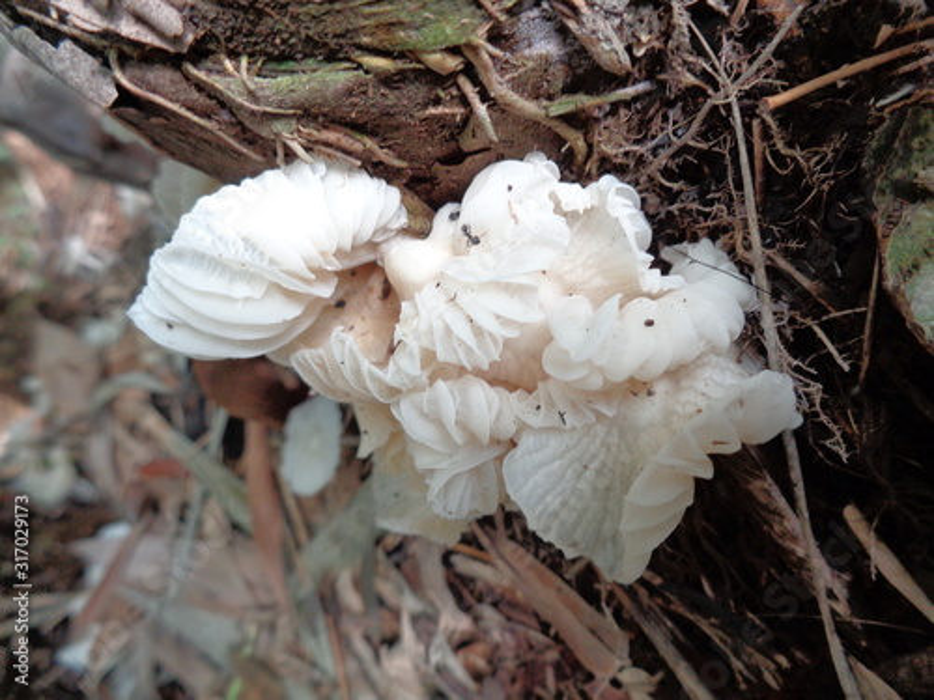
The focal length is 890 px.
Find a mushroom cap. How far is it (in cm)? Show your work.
Pixel: (641, 460)
Endpoints: (529, 523), (787, 378)
Apparent size = sqrt((787 - 529)^2 + (523 - 378)^2) = 296 px
True size: about 4.8 cm
Depth = focal length * true size / apparent size = 890 * 4.8 / 296 = 14.4 cm
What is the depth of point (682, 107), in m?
0.15
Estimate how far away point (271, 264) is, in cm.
14.5
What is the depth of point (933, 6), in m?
0.13
